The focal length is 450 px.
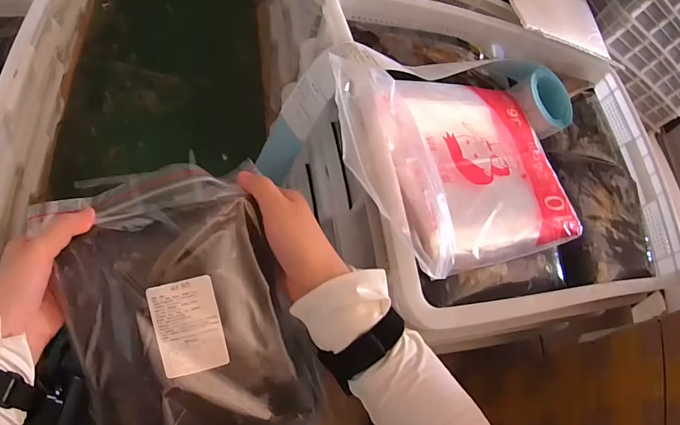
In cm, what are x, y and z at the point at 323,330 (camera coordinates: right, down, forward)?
(-1.1, 8.7, 32.4)

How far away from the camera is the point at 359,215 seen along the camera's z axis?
46.6cm

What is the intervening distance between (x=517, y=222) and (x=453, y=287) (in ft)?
0.328

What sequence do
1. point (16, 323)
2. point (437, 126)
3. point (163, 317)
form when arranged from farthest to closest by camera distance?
1. point (437, 126)
2. point (163, 317)
3. point (16, 323)

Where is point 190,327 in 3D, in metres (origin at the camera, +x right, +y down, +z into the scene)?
(-0.106, 0.083, 0.299)

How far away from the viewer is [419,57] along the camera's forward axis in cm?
53.7

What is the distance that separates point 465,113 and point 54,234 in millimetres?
420

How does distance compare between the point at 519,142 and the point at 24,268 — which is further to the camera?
the point at 519,142

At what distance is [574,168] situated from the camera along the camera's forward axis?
0.579m

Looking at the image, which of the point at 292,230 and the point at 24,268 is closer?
the point at 24,268

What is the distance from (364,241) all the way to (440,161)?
0.362 feet

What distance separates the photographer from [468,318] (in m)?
0.365

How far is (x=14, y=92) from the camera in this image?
1.349 ft

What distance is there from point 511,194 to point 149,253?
1.186 feet

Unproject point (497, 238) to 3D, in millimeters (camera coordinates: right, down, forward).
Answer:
(154, 22, 412)

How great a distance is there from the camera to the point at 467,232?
398 millimetres

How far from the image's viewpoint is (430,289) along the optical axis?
404 mm

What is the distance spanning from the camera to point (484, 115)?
49.5cm

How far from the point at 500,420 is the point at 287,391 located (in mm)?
462

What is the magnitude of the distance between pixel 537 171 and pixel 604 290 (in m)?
0.160

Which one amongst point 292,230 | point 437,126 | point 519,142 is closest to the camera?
point 292,230

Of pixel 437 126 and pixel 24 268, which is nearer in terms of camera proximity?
pixel 24 268

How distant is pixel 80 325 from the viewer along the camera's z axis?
266 millimetres
